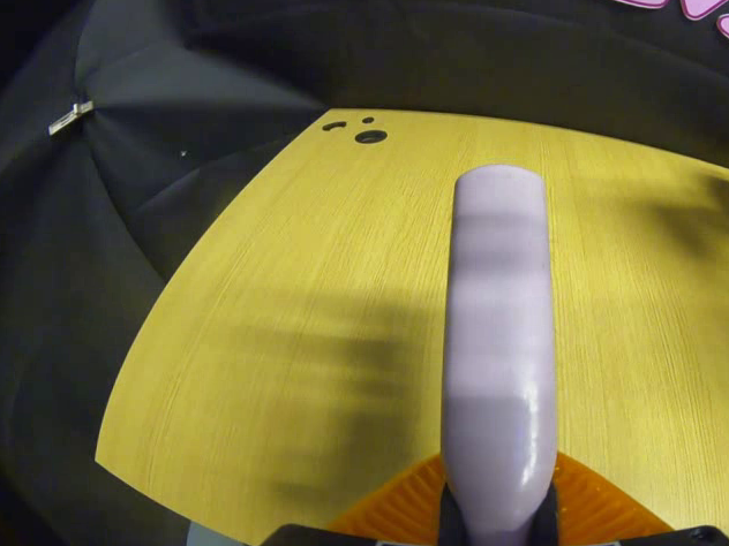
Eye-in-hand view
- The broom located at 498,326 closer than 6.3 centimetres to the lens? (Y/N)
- N
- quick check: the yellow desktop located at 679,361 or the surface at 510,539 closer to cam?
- the surface at 510,539
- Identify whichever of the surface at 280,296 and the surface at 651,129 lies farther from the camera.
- the surface at 651,129
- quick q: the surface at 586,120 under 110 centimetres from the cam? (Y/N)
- Y
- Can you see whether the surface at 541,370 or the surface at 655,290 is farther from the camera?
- the surface at 655,290
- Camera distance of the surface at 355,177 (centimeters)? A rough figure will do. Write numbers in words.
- forty-nine centimetres
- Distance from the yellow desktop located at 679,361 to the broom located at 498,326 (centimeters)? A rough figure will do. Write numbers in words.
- twenty-seven centimetres
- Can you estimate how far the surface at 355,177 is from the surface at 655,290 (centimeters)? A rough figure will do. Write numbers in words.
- forty centimetres
